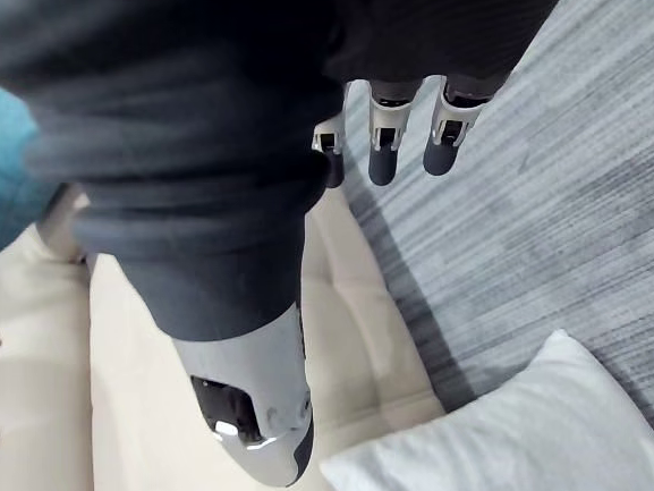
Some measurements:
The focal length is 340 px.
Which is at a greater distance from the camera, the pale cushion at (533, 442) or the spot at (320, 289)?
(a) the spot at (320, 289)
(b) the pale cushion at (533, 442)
(a)
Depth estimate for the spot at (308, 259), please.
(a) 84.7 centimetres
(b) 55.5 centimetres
(b)
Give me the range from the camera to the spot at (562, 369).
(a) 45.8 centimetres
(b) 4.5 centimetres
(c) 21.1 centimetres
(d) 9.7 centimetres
(a)
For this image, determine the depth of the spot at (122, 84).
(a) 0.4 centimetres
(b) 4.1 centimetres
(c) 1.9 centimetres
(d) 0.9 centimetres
(b)
